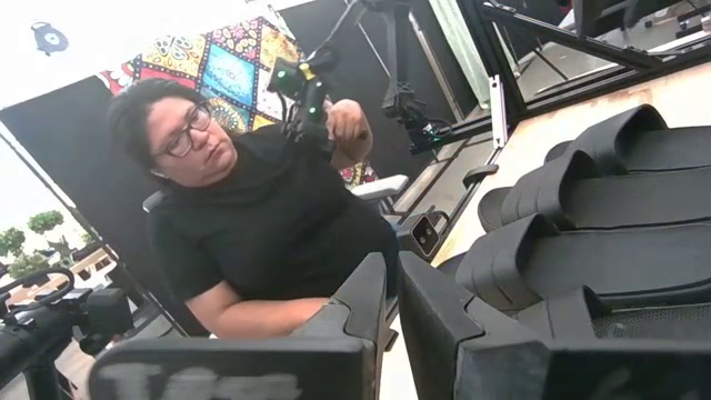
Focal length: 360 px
What's the depth to the person at (256, 222)?
A) 25.6 inches B) 7.9 inches C) 14.2 inches D) 4.4 inches
=> A
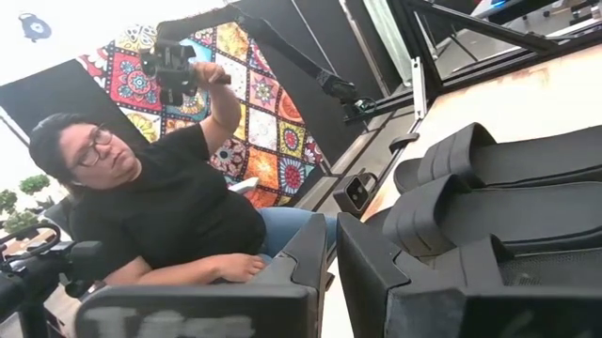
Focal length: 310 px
What's the depth to the person at (170, 216)?
A) 14.1 inches B) 28.4 inches
=> B
